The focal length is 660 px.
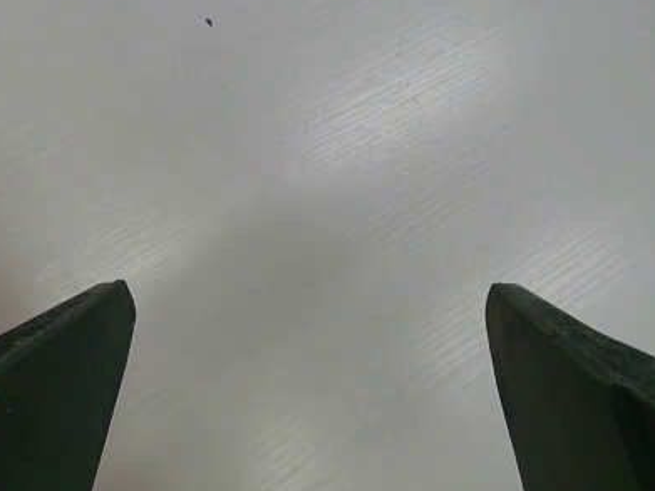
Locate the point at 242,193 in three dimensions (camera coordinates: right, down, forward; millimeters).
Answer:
(-43, -26, 328)

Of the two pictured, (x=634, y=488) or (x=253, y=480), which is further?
(x=253, y=480)

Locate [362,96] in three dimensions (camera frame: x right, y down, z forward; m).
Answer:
(0.018, -0.078, 0.341)

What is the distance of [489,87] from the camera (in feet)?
1.164

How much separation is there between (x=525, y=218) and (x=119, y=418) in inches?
9.13

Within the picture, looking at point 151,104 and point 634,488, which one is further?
point 151,104

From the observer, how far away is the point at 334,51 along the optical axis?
0.339 m

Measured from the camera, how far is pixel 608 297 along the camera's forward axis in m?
0.364

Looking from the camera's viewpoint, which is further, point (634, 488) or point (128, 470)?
point (128, 470)

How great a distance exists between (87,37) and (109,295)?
22.1 centimetres

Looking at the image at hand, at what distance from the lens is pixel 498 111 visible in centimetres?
35.5

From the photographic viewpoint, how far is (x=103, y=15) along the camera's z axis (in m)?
0.318

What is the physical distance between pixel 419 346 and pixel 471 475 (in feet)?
0.241

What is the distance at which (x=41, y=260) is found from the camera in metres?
0.309

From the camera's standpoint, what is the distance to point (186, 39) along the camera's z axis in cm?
32.5

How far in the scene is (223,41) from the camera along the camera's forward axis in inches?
12.94

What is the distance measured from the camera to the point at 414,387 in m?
0.341

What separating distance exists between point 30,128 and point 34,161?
16 mm

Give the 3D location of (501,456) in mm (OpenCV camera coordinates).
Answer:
(92, 112, 349)

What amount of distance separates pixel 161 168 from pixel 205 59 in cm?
5.9

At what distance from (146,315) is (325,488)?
0.124 m
